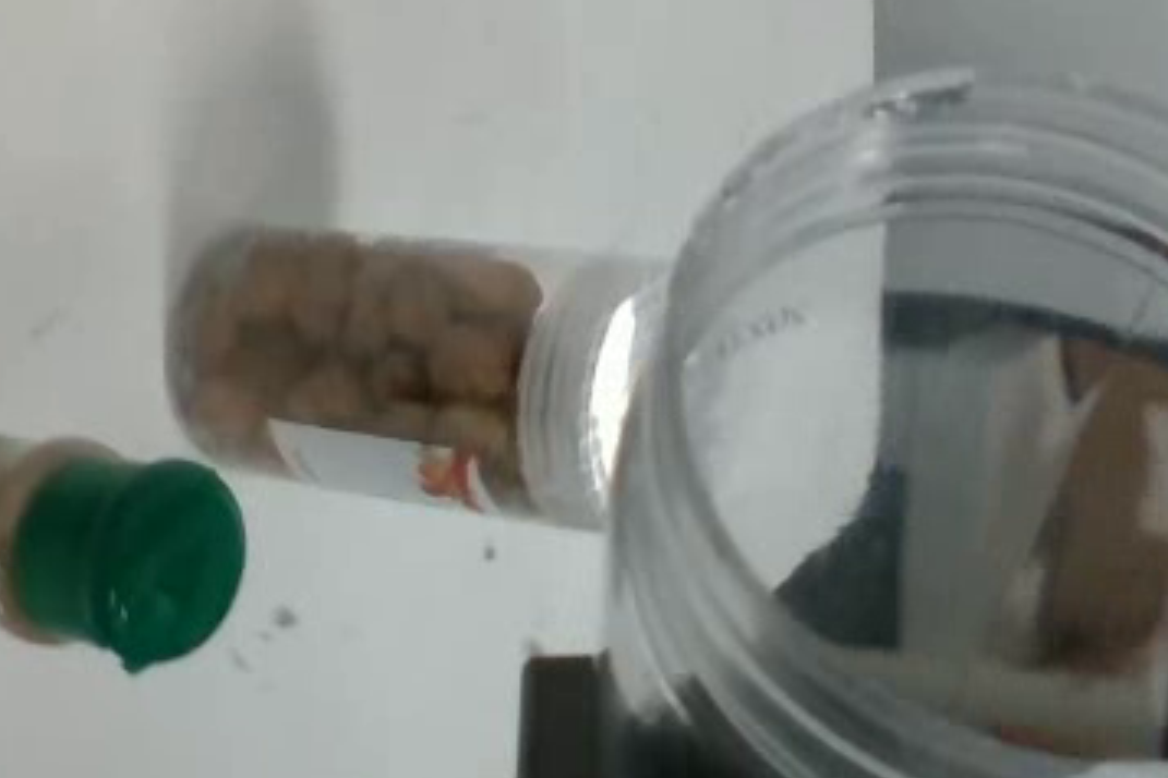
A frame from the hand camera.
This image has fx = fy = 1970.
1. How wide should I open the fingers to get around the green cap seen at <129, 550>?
~3.8 centimetres
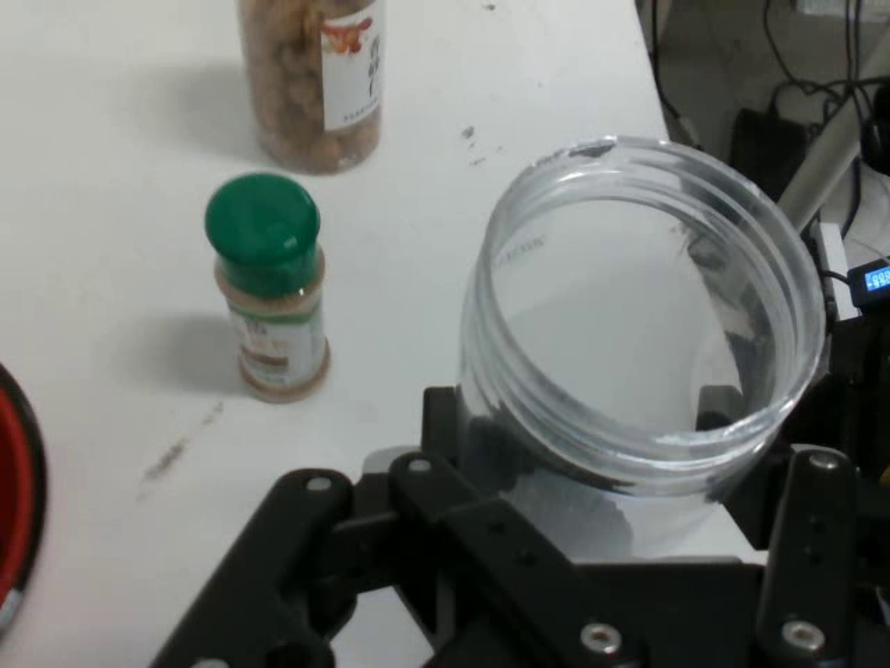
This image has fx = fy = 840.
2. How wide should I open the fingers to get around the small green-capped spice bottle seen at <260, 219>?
~3.3 centimetres
